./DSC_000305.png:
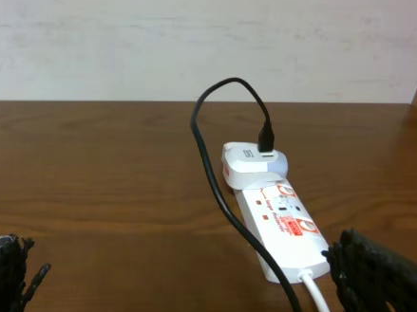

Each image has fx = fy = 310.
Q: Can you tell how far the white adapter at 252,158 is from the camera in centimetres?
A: 36.5 cm or so.
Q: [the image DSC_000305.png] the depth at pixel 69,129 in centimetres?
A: Around 48.2 cm.
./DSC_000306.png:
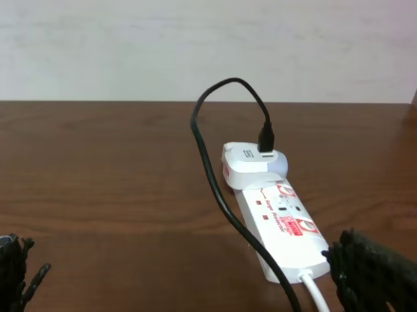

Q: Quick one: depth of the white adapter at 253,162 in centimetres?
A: The white adapter at 253,162 sits about 35.8 cm away.
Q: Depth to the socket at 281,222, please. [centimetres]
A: Depth: 31.3 cm.
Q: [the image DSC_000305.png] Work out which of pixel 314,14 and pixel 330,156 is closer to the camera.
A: Should be pixel 330,156.
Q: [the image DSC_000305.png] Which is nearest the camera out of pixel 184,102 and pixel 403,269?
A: Closer: pixel 403,269
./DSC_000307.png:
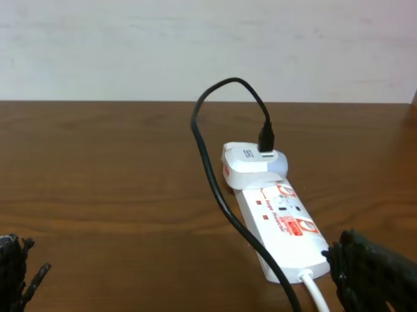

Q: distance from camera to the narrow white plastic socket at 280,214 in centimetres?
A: I'd say 32.3 cm.
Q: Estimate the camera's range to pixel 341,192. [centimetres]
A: Its depth is about 40.6 cm.
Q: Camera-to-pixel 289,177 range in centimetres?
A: About 42.4 cm.
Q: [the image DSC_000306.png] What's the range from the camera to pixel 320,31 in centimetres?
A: Pixel 320,31 sits about 59.6 cm away.
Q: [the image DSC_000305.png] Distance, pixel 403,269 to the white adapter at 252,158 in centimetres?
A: They're about 29.5 cm apart.
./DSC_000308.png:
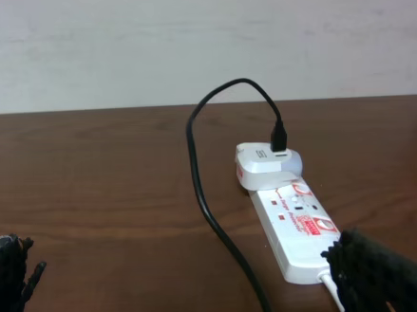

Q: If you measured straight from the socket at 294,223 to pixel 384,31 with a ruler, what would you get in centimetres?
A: I get 49.3 cm.
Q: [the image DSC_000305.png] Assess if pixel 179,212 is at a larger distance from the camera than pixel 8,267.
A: Yes.
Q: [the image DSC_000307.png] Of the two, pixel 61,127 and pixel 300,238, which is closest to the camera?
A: The nearer one is pixel 300,238.
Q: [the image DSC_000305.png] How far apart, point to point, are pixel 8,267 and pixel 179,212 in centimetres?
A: It comes to 26.7 cm.
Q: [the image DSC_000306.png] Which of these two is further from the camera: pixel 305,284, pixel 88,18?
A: The farther one is pixel 88,18.
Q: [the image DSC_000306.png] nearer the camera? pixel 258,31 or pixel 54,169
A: Looks like pixel 54,169.
